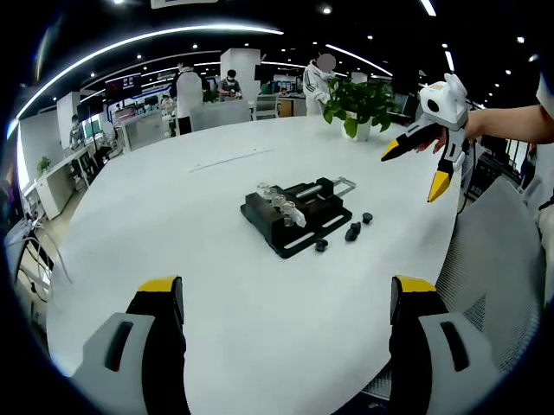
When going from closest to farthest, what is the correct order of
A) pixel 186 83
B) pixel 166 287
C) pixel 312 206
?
pixel 166 287 → pixel 312 206 → pixel 186 83

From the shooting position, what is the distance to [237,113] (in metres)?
1.31

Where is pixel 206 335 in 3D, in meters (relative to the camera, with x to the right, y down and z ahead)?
(-0.080, 0.141, 0.139)

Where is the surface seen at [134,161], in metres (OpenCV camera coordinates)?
(-0.675, -0.178, 0.611)

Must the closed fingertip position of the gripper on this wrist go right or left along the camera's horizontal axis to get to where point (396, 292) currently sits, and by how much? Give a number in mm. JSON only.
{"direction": "right", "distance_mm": 60}

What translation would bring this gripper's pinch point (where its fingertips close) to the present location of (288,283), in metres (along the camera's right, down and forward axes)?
(0.002, 0.040, 0.087)

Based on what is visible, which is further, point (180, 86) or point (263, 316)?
point (180, 86)

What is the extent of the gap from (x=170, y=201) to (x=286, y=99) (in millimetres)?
4432

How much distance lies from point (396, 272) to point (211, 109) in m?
1.42

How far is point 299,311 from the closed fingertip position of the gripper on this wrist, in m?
0.08

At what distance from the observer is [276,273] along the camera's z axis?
0.21 metres

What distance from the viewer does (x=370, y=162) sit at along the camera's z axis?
1.770 feet

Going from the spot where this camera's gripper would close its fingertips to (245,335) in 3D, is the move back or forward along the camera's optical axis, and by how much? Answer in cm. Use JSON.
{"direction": "forward", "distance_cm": 3.0}

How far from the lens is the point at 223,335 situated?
14.3 cm

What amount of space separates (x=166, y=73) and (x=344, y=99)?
6.07 metres

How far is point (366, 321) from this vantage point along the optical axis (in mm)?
153

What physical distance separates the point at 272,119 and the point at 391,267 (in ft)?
3.97

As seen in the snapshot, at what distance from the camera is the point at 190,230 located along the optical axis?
275 millimetres

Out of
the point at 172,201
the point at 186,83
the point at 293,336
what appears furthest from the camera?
the point at 186,83

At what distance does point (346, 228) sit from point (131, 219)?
429mm

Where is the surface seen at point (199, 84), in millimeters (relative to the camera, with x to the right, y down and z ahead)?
(-956, -1324, 1611)

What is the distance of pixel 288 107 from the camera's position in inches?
161.57

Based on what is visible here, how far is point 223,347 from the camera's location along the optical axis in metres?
0.13

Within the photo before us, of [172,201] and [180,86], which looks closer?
[172,201]

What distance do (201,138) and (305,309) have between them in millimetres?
880

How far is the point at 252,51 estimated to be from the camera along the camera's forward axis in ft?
12.93
